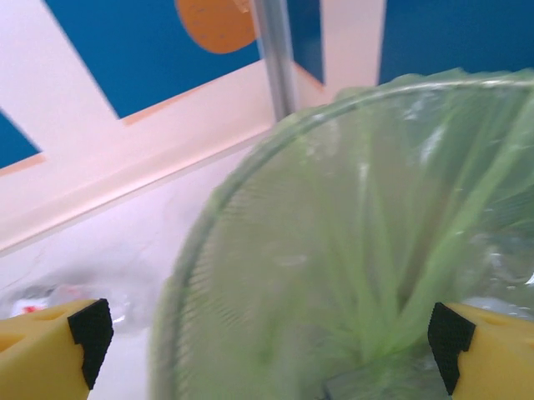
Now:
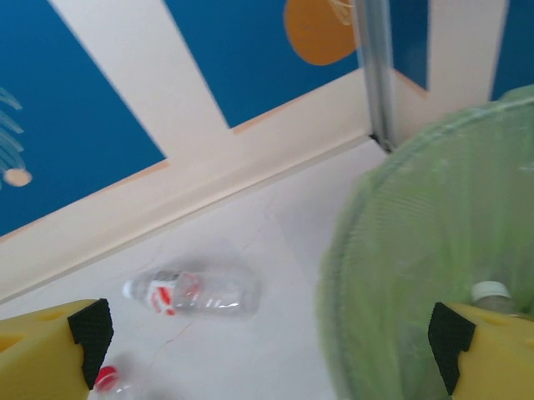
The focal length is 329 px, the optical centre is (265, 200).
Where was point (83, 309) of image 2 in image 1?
on the gripper
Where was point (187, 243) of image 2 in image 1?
[72, 250]
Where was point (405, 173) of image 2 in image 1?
[278, 168]
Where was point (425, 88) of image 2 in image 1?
[322, 83]
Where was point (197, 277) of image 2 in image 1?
[78, 289]
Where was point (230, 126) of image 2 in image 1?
[120, 116]
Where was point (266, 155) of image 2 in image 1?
[165, 149]
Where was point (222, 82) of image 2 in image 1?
[105, 65]
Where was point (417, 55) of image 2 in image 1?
[313, 48]
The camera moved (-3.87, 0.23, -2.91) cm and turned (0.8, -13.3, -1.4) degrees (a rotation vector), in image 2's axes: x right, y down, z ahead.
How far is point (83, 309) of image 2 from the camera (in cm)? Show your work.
Match in image 1: it moves with the camera, so can't triangulate
Depth by eye ≈ 8.2 cm
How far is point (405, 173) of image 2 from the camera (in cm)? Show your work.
Match in image 1: (278, 168)
Lens distortion: small
With the camera's turn undone = (278, 168) rotated by (-0.8, 13.3, 1.4) degrees = (357, 173)
Disparity in x = 357 - 405 = -48 px
Pixels from centre = 357 - 265 = 92 px
Depth = (focal length × move right - pixels from centre × move ahead) / disparity = (329 × (-3.87) - 92 × (-2.91)) / (-48) = (-1273.23 - (-267.72)) / (-48) = -1005.51 / (-48) = 20.9 cm
